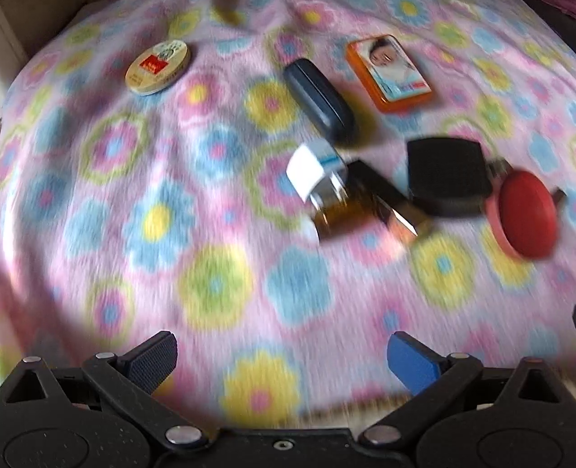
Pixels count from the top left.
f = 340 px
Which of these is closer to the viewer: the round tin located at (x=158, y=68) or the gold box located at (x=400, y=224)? Closer: the gold box
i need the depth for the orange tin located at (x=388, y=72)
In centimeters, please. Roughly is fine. 29 centimeters.
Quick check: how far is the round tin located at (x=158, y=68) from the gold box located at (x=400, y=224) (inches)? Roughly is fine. That's roughly 11 inches.
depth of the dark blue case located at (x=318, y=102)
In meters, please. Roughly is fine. Roughly 0.25 meters.
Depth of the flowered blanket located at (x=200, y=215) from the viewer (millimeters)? Somewhere near 242 millimeters.
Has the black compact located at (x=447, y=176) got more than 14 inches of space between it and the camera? No
